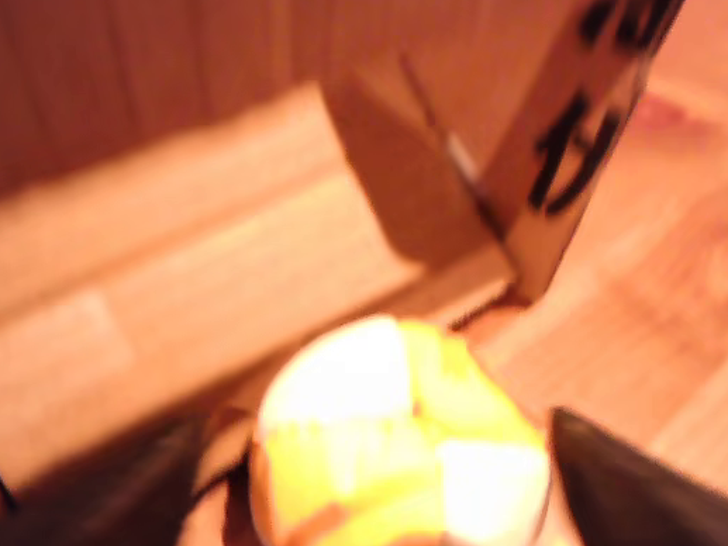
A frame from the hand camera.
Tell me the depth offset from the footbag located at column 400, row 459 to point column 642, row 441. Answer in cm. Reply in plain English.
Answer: The depth of point column 642, row 441 exceeds that of the footbag located at column 400, row 459 by 5.8 cm.
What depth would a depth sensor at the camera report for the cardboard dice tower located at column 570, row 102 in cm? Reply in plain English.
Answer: The distance from the camera to the cardboard dice tower located at column 570, row 102 comes out to 14.7 cm.
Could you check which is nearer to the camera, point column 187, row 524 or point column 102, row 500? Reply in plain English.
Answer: From the camera's viewpoint, the closer of point column 187, row 524 and point column 102, row 500 is point column 102, row 500.
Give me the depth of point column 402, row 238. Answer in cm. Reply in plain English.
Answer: Looking through the camera, point column 402, row 238 is about 17.3 cm away.
